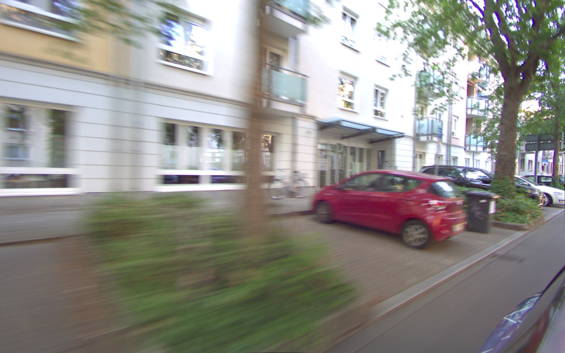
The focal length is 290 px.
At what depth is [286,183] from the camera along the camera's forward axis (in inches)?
434

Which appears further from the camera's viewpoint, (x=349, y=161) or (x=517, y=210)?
(x=349, y=161)

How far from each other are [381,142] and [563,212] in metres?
8.25

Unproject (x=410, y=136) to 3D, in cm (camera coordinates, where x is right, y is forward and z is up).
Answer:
(789, 1743, 208)

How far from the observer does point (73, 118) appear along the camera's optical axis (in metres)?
6.92

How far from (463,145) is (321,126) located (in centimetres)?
1651

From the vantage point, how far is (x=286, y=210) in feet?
26.9

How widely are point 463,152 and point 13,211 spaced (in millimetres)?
26640

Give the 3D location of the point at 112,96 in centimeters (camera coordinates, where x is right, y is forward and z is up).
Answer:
(-415, 729, 185)

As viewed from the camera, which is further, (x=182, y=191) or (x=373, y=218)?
(x=373, y=218)

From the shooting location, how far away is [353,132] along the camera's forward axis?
1504cm

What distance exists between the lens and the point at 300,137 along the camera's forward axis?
37.8 feet

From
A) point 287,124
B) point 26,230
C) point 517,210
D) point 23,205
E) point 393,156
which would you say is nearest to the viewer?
point 26,230

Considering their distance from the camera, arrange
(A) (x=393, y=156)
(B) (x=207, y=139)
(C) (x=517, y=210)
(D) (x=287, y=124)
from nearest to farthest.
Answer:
(C) (x=517, y=210)
(D) (x=287, y=124)
(B) (x=207, y=139)
(A) (x=393, y=156)

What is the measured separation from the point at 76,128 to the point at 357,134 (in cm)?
1152

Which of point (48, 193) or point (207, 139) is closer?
point (48, 193)

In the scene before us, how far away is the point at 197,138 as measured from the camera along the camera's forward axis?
1503 cm

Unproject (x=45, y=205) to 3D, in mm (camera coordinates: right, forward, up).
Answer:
(-5168, 6475, -696)

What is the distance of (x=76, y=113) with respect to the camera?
695cm

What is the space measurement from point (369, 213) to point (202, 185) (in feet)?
34.9

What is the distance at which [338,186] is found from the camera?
7.15m

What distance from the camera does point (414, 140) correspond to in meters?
17.8

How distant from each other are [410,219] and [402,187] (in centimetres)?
85
